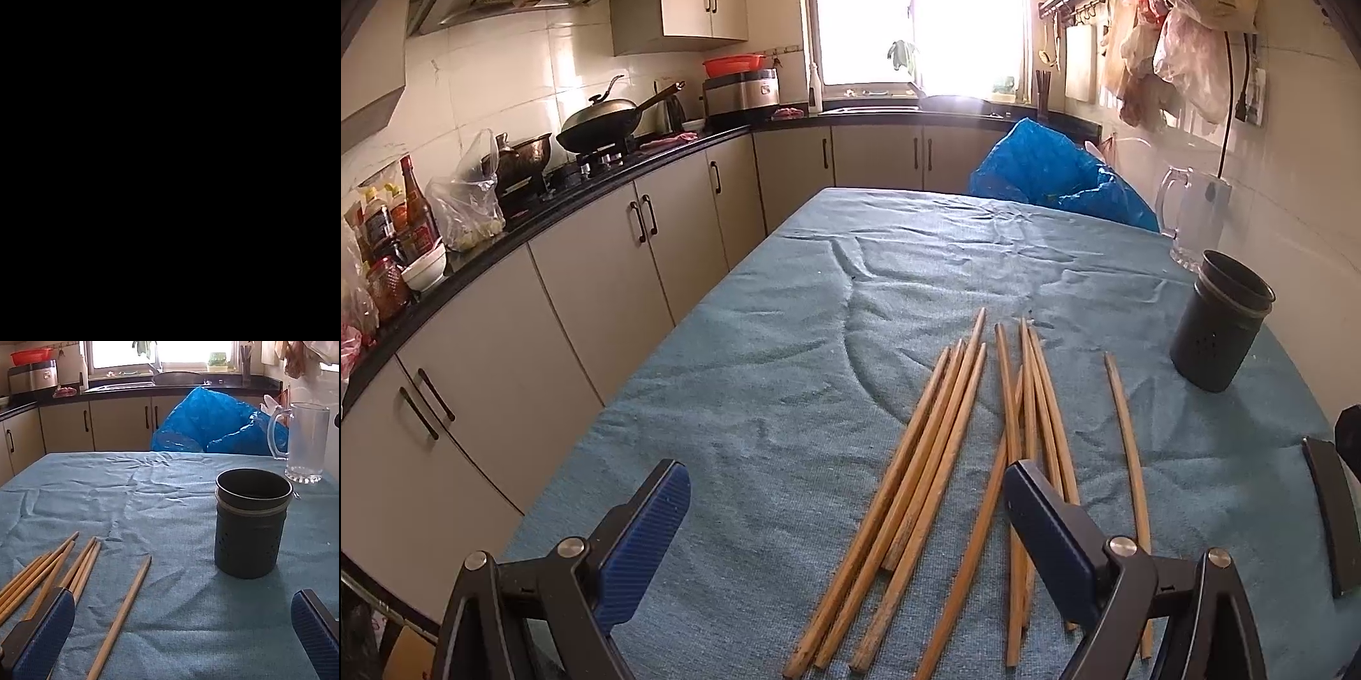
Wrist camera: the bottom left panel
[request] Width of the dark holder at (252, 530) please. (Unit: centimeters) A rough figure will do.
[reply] 7 cm
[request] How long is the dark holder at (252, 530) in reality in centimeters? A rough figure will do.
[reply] 13 cm
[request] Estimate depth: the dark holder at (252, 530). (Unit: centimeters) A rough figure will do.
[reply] 28 cm
